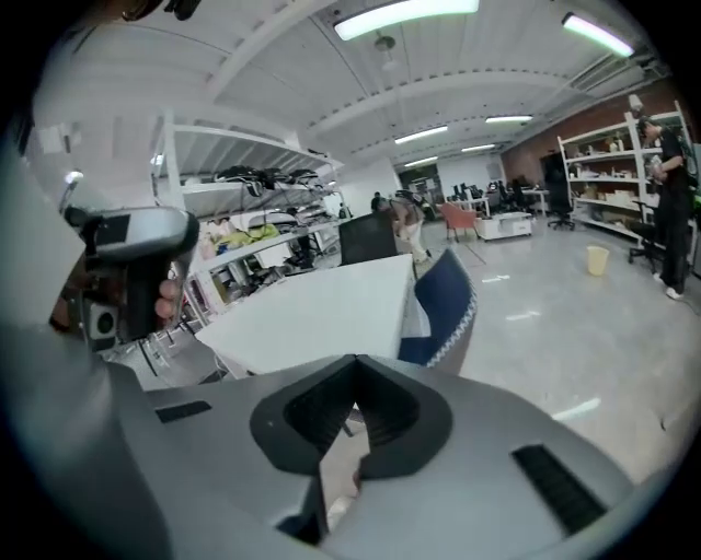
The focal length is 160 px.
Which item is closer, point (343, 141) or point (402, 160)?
point (343, 141)

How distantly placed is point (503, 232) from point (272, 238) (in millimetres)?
3604

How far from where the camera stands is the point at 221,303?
0.728 meters

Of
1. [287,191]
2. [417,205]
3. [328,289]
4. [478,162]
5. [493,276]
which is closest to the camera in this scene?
[328,289]

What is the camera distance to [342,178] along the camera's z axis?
523.8 centimetres

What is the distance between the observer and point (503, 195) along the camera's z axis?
140.29 inches

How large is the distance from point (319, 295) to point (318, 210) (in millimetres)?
1601

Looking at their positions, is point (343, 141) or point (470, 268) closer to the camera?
point (470, 268)

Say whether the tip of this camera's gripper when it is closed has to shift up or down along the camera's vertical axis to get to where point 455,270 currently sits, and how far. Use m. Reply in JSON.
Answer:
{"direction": "up", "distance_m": 0.062}

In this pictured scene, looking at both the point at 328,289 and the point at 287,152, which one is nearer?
the point at 328,289

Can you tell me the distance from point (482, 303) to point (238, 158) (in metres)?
2.581

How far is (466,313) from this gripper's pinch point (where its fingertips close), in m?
0.207

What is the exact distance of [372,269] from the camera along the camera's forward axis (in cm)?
64.3

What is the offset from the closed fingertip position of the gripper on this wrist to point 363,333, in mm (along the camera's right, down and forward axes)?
(18, 60, 203)

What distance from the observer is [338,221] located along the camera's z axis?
2018 millimetres

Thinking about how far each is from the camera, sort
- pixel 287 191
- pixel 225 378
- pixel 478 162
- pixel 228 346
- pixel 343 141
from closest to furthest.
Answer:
1. pixel 228 346
2. pixel 225 378
3. pixel 287 191
4. pixel 343 141
5. pixel 478 162

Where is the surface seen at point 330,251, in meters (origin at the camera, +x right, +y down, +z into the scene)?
(-0.361, -0.321, 2.161)

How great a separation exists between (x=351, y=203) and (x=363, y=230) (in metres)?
4.646

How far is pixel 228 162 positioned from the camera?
1.091m

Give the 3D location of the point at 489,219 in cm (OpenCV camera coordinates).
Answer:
(242.2, -102.9, 247.7)

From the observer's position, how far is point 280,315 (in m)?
0.493

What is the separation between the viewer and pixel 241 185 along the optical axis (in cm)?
87.6

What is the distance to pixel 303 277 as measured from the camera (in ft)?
2.872

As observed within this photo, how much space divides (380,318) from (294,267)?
1.349 m

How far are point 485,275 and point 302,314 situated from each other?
6.842 ft

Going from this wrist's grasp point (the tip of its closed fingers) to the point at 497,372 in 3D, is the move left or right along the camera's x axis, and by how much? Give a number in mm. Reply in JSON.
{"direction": "right", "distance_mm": 813}

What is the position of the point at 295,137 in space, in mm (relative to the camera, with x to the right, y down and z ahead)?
(-984, -2185, 2066)
